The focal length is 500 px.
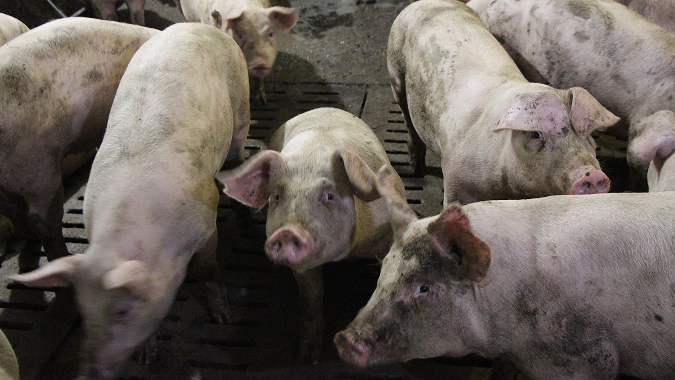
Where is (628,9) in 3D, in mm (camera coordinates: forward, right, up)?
(3297, 1916, 1187)

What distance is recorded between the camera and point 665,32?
3.11 m

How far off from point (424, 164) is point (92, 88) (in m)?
2.22

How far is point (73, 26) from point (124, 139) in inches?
49.0

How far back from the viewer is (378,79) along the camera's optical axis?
184 inches

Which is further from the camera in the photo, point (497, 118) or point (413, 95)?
point (413, 95)

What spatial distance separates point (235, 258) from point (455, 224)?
6.05ft

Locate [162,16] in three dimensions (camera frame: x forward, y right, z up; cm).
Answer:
(616, -215, 214)

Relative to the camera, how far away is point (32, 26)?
5.00 meters

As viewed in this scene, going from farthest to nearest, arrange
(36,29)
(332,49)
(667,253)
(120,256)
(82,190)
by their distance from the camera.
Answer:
(332,49), (82,190), (36,29), (120,256), (667,253)

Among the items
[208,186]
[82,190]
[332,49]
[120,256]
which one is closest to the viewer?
[120,256]

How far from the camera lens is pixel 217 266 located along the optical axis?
8.84 ft

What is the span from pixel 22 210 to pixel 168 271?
1591 millimetres

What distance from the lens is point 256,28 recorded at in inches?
165

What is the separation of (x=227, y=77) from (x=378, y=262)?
1.38 m

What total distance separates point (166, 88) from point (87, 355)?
49.5 inches

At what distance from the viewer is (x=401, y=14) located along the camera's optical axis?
12.0ft

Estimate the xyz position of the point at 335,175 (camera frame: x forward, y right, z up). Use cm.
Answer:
(226, -1, 6)

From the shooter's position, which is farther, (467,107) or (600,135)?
(600,135)

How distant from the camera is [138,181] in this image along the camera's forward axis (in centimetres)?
215

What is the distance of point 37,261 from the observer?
10.3ft

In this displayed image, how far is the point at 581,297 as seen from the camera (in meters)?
1.68

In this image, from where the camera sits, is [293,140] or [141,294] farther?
[293,140]
